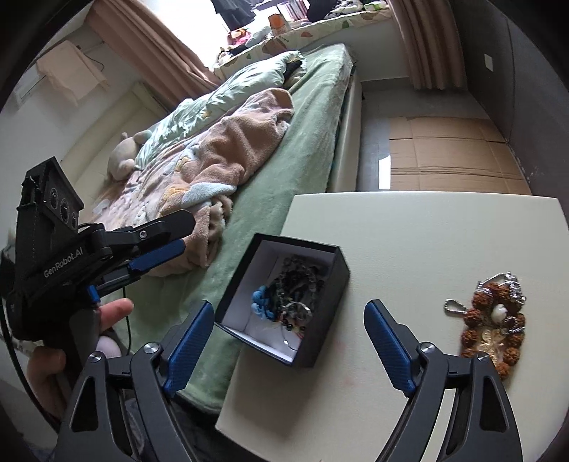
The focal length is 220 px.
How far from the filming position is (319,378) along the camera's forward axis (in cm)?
19.1

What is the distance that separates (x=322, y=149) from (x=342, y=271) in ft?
1.166

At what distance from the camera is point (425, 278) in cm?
19.4

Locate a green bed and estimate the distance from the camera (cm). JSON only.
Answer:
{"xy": [302, 134], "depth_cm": 44.9}

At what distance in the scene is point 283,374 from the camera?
0.684ft

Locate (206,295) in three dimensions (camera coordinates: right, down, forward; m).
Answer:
(-0.125, 0.078, 0.317)

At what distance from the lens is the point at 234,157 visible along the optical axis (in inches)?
16.99

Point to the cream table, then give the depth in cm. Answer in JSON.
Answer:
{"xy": [427, 241], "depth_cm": 21.0}

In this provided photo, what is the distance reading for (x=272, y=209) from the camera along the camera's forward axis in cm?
35.4

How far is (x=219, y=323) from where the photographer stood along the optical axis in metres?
0.217

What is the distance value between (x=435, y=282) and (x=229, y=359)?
10.15 inches

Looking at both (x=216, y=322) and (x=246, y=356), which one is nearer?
(x=216, y=322)

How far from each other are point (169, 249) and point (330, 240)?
0.615ft

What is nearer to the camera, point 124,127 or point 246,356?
point 246,356

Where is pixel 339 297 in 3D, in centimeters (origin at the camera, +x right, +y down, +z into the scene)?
(5.5, 5.6, 22.2)

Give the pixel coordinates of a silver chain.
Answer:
(515, 328)

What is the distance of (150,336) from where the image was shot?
339 mm

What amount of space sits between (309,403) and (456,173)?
95.3cm

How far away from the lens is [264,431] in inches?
6.89

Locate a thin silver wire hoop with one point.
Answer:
[297,320]

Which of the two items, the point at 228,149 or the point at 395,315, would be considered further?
the point at 228,149

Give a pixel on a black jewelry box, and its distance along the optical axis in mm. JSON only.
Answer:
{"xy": [333, 284], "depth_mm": 197}
